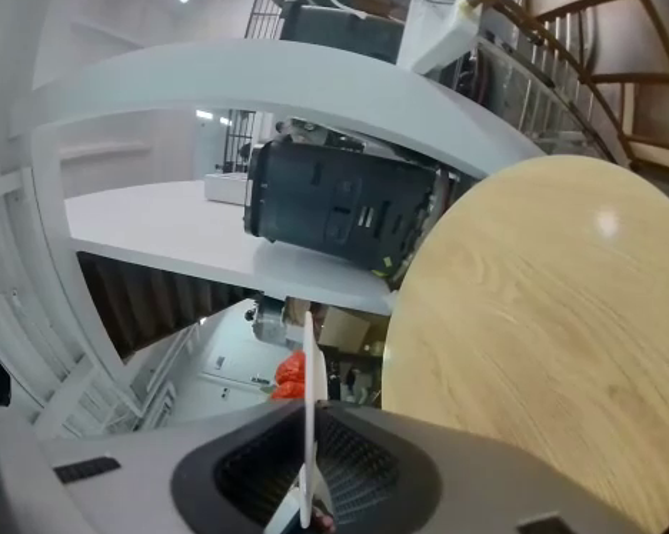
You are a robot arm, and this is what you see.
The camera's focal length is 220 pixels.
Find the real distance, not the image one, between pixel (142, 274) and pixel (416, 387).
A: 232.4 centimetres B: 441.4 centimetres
A
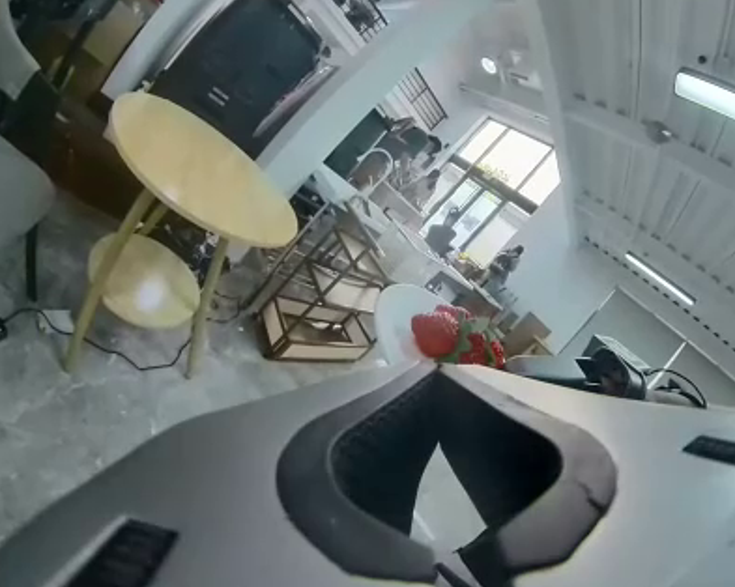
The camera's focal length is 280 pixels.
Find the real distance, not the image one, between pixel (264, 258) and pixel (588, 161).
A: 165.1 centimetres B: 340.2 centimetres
B
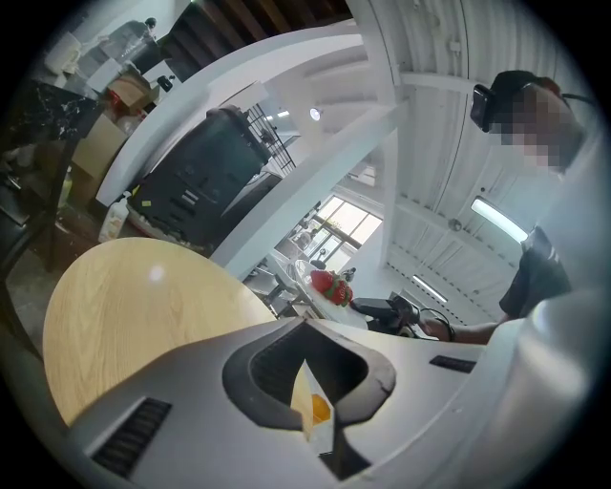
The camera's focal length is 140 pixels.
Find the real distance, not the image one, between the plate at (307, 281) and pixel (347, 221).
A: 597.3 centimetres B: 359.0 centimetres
A
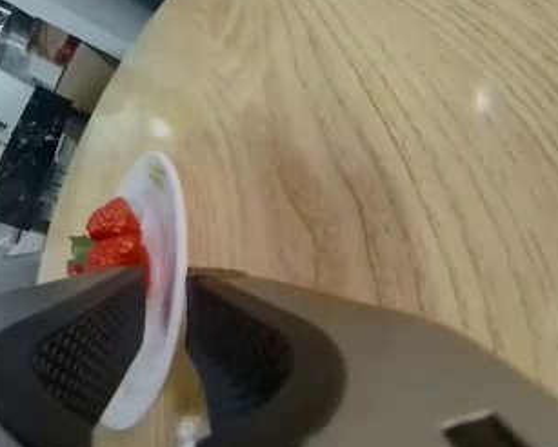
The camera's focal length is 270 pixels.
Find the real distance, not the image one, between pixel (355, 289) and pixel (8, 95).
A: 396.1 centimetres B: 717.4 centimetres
A
